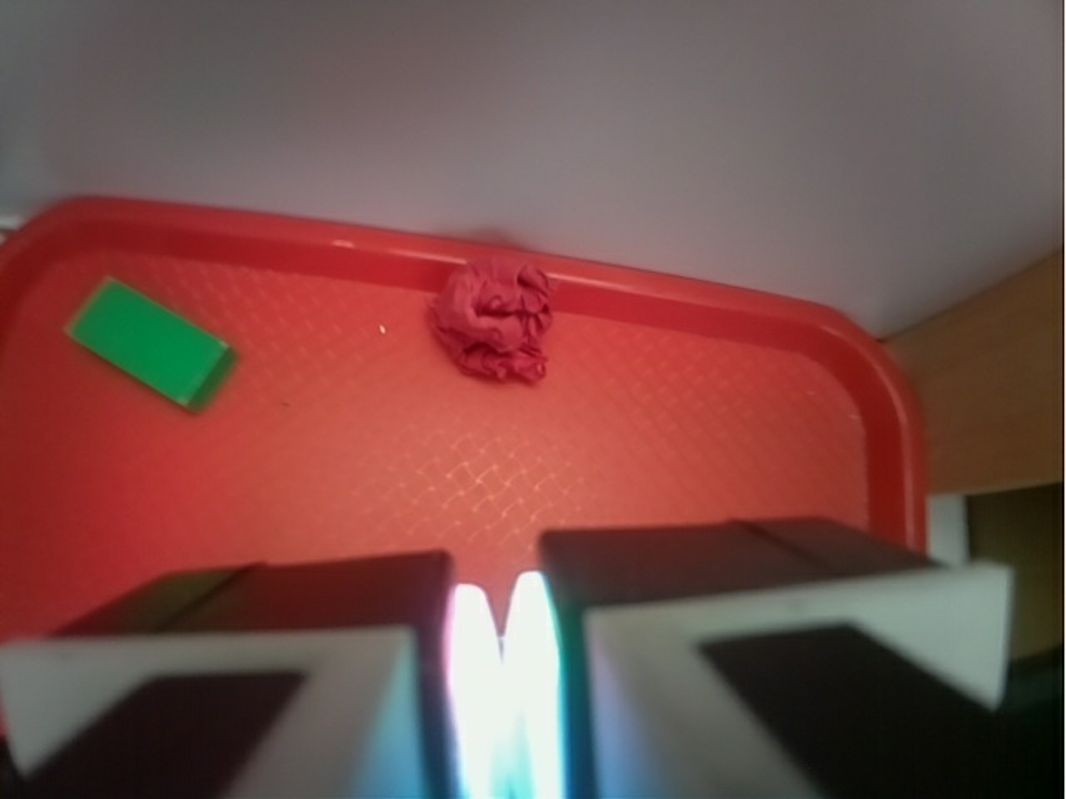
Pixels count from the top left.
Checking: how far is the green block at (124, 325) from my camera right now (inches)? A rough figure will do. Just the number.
8
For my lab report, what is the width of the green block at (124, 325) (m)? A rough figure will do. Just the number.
0.03
